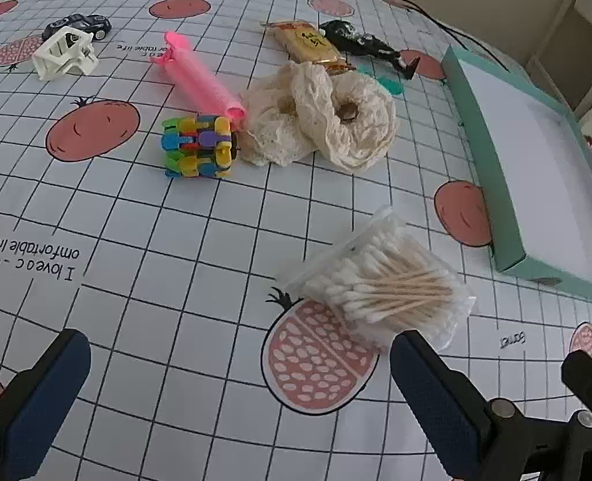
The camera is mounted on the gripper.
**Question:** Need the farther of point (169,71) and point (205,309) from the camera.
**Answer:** point (169,71)

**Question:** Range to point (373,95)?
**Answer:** roughly 9.1 inches

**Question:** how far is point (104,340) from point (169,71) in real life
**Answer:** roughly 7.9 inches

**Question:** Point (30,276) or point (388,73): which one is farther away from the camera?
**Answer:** point (388,73)

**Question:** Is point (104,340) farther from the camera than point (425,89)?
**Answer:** no

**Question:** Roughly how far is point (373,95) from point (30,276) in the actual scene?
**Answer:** roughly 9.8 inches

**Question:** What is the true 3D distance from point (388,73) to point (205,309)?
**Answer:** roughly 12.0 inches

